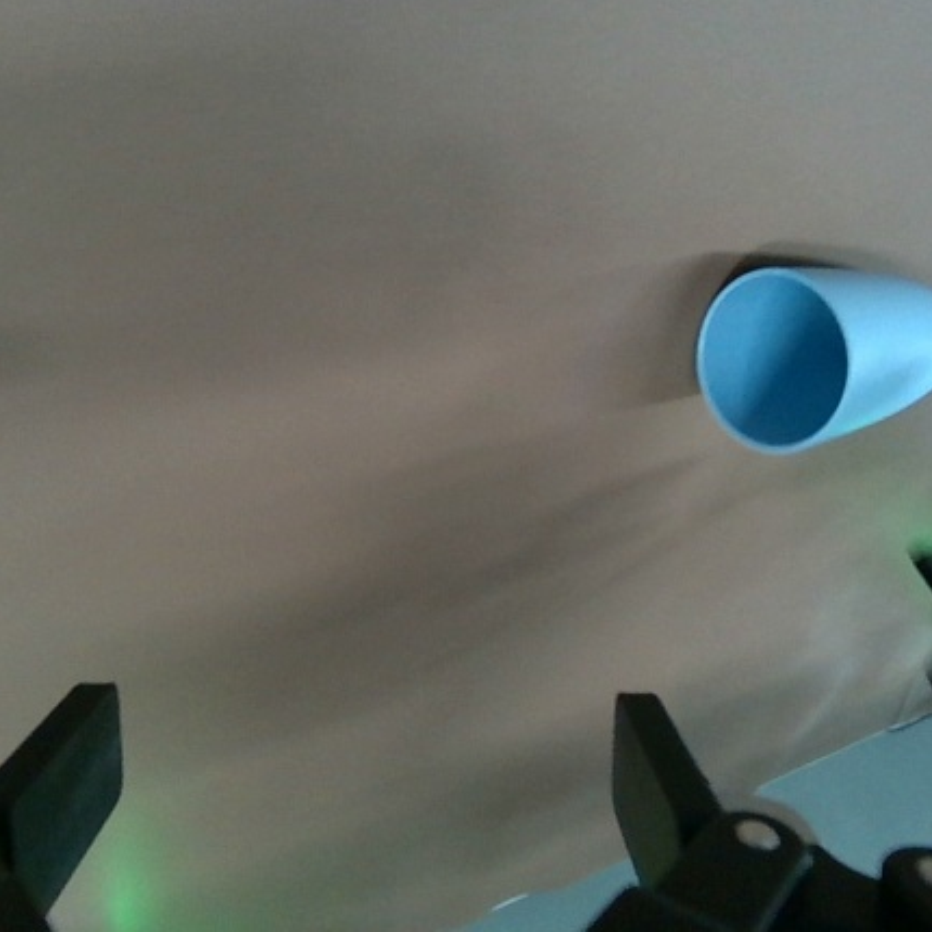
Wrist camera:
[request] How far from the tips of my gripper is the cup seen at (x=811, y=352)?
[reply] 31.8 cm
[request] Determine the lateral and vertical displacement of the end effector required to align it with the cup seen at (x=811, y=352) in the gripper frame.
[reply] right: 19.5 cm / up: 7.4 cm
